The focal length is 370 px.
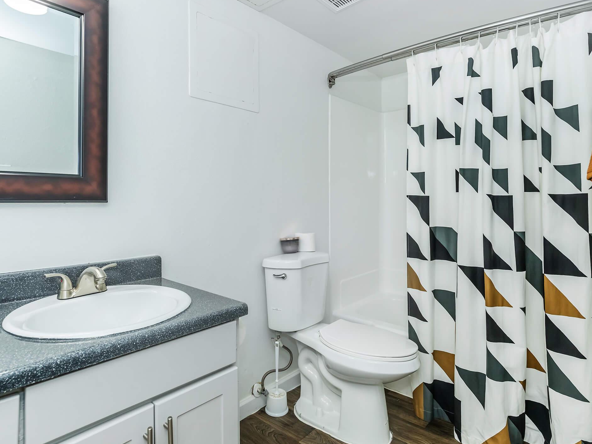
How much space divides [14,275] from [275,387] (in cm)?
150

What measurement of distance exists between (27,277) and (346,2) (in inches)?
74.4

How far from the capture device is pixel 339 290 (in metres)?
2.60

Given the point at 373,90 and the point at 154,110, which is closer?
the point at 154,110

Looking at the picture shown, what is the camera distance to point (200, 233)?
1.71 metres

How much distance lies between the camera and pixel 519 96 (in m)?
1.67

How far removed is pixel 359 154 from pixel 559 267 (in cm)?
156

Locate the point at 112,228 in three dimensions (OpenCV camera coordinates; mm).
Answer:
(-710, 27, 1380)

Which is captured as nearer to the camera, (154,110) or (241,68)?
(154,110)

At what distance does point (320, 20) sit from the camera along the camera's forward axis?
2.10 meters

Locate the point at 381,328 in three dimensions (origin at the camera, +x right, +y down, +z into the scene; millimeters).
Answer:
(486, 611, 2160)

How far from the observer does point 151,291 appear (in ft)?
4.15

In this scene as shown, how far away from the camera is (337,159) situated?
8.56 ft

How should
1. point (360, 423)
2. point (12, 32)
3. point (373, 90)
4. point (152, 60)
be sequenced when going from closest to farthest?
1. point (12, 32)
2. point (152, 60)
3. point (360, 423)
4. point (373, 90)

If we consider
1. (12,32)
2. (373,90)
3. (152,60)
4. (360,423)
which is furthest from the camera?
(373,90)

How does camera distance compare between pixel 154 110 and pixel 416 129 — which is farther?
pixel 416 129

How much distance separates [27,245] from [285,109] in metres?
1.49

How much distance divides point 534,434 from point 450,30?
7.32ft

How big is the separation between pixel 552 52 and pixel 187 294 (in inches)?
70.0

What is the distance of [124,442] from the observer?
87cm

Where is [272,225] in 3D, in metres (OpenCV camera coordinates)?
(-0.14, 0.02, 2.09)

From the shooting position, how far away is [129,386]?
0.88 metres

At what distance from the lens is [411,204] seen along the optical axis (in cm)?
202
